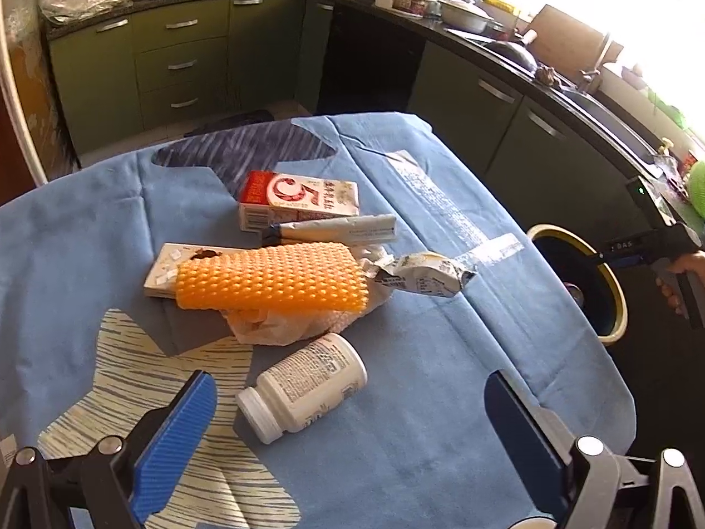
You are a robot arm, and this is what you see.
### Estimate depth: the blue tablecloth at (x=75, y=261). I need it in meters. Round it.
Depth: 0.27m.

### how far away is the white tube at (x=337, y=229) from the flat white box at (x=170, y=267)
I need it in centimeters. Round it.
~15cm

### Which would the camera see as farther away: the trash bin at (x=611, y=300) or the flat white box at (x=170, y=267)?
It would be the trash bin.

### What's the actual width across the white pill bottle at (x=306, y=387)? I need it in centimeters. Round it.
Around 5cm, I'd say.

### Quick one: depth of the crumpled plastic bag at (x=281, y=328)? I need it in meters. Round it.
Around 0.25m.

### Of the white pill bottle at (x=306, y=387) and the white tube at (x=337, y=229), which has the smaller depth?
The white pill bottle is the nearer one.

